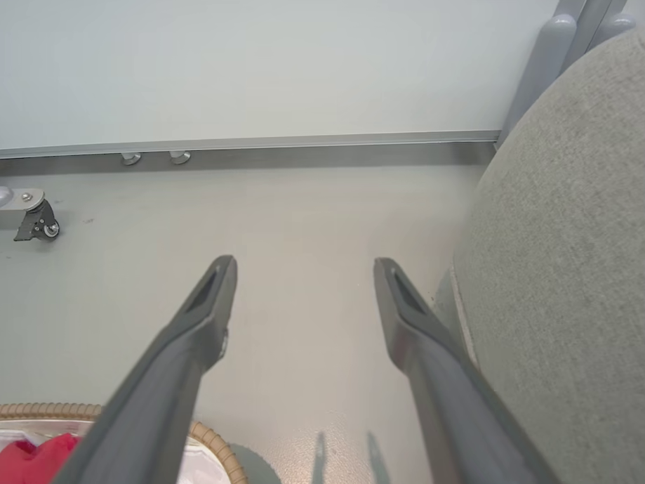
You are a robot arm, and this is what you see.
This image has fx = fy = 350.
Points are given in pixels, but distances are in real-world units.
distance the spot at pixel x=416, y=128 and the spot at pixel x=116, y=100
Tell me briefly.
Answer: roughly 17.3 inches
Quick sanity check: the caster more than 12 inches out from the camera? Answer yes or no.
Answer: yes
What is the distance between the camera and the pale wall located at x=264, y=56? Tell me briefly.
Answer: 17.0 inches.
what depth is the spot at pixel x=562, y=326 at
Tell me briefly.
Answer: 6.9 inches or so.
